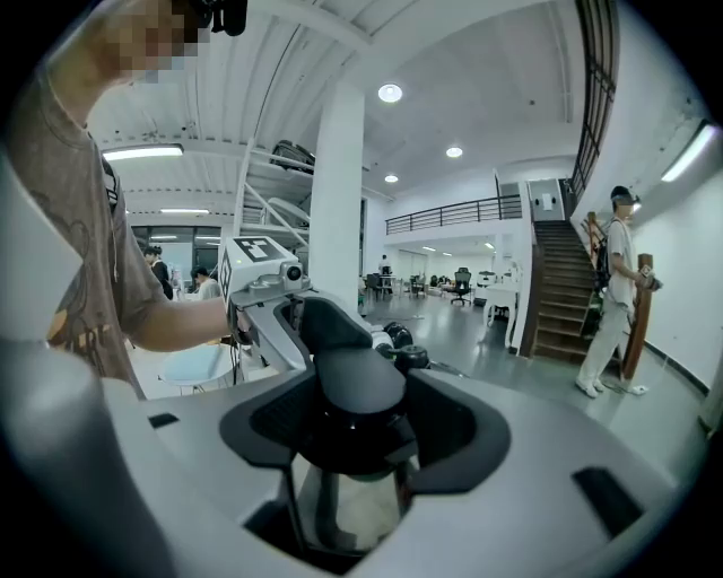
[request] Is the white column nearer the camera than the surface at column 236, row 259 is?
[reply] No
